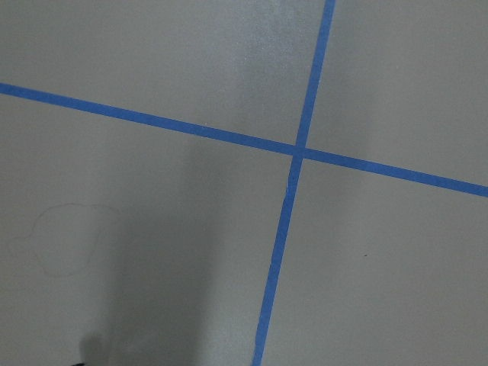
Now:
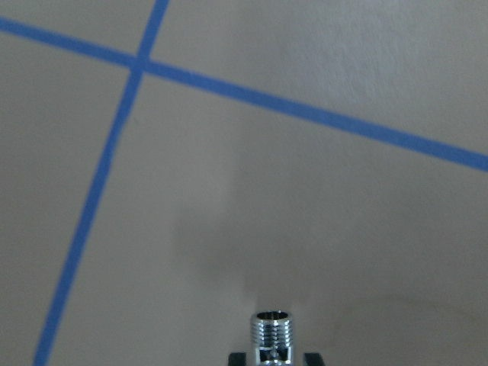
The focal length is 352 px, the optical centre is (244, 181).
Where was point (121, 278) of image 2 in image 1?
out of view
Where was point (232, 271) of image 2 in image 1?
out of view
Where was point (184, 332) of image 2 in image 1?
out of view
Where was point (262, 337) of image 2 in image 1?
out of view
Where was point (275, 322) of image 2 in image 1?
out of view
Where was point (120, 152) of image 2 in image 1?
out of view
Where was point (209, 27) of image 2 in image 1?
out of view
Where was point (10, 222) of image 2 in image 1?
out of view
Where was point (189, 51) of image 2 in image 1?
out of view
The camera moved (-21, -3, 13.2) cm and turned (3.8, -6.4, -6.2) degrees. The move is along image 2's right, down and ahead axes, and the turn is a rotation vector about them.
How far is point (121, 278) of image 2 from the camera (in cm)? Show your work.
Match in image 1: out of view, so can't triangulate
Estimated depth ≈ 22.7 cm
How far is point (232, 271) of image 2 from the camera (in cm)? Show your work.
Match in image 1: out of view, so can't triangulate
Estimated depth ≈ 22.2 cm
